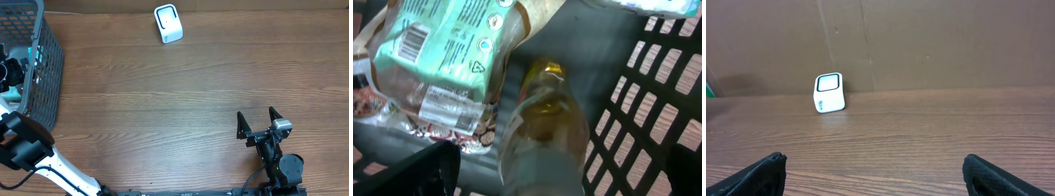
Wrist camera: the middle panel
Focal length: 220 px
the mint-green packet seen at (459, 8) relative to gripper: left: 74 millimetres, up: 46 millimetres, forward: 95 millimetres
alignment offset from the gripper's centerline to the printed barcode seen at (412, 42): left: 105 millimetres, up: 26 millimetres
side shift to align with the brown snack bag seen at (446, 115): left: 101 millimetres
forward distance from the fingertips along the tool axis to the brown snack bag seen at (446, 115): 87 millimetres
